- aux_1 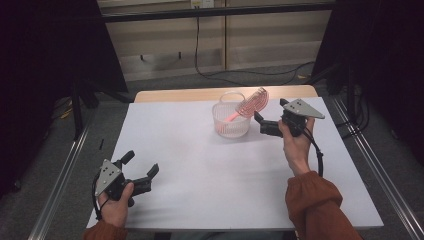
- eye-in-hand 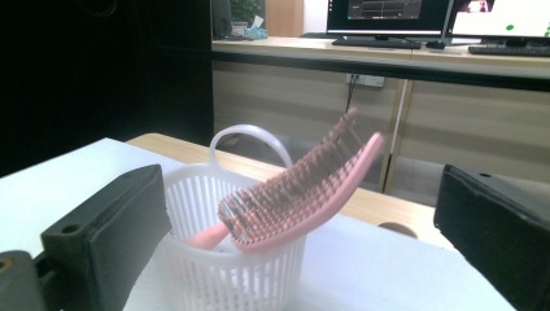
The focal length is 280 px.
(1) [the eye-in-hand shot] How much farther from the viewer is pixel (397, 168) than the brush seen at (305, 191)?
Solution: 131.4 cm
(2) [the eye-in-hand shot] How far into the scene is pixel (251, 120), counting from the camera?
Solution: 173.4 cm
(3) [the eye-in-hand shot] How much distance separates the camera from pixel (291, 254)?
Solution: 19.8 cm
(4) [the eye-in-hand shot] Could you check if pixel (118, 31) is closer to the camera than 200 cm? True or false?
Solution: true
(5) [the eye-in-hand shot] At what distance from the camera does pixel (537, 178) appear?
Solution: 115.9 cm
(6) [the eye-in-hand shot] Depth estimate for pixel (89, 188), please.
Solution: 40.2 cm
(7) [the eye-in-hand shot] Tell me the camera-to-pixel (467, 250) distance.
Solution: 7.9 cm
